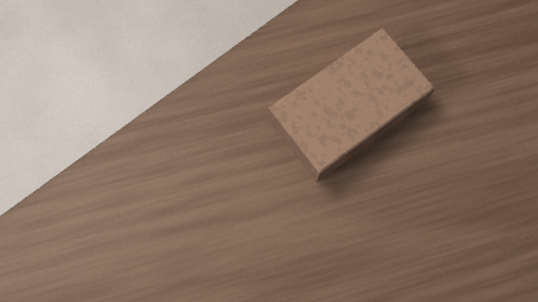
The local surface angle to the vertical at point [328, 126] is 90 degrees.
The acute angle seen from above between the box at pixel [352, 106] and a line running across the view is 36 degrees.
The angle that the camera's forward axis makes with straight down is 15 degrees.
